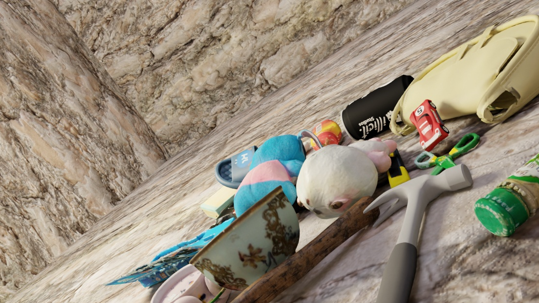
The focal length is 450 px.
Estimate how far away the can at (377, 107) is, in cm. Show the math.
Opposite edges: (341, 118), (413, 78)
True size ≈ 15.8 cm
Apparent size = √((413 - 341)² + (118 - 78)²) = 82 px
Distance from the camera = focal length · true size / apparent size = 450 · 15.8 / 82 = 86.7 cm
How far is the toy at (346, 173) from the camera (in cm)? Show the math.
Opposite edges: (301, 167), (389, 167)
True size ≈ 13.3 cm
Apparent size = 389 - 301 = 88 px
Distance from the camera = focal length · true size / apparent size = 450 · 13.3 / 88 = 68.0 cm
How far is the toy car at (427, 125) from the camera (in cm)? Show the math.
Opposite edges: (418, 107), (437, 143)
True size ≈ 6.1 cm
Apparent size = √((437 - 418)² + (143 - 107)²) = 41 px
Distance from the camera = focal length · true size / apparent size = 450 · 6.1 / 41 = 67.0 cm
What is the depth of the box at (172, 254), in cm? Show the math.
Opposite edges: (120, 284), (233, 217)
True size ≈ 25.8 cm
Apparent size = √((233 - 120)² + (284 - 217)²) = 131 px
Distance from the camera = focal length · true size / apparent size = 450 · 25.8 / 131 = 88.6 cm
